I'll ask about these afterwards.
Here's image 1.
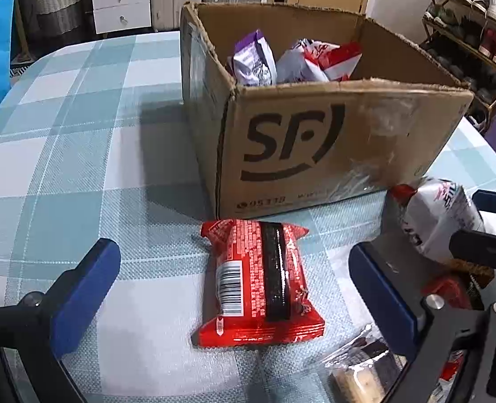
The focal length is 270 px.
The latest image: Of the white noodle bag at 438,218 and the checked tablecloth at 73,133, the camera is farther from the checked tablecloth.
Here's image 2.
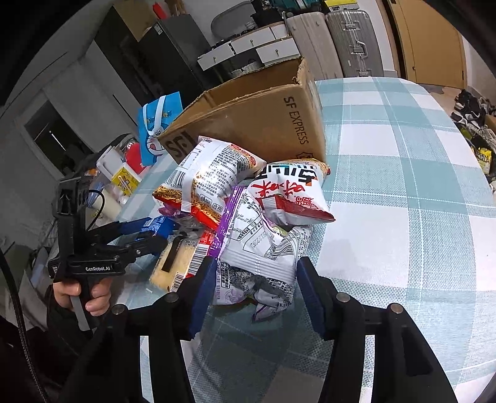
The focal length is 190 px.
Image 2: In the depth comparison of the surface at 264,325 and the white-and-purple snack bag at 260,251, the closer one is the white-and-purple snack bag at 260,251.
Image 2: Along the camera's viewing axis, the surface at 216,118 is 20 centimeters out.
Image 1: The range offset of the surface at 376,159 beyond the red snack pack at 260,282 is 4 centimeters.
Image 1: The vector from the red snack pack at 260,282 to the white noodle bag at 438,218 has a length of 15 centimeters.
